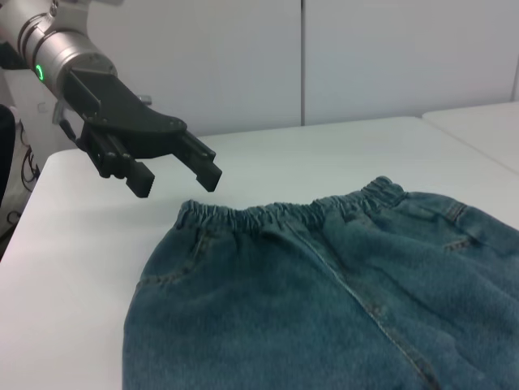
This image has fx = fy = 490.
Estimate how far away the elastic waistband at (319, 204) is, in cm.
51.1
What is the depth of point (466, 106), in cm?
89.1
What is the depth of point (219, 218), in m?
0.488
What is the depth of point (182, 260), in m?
0.451
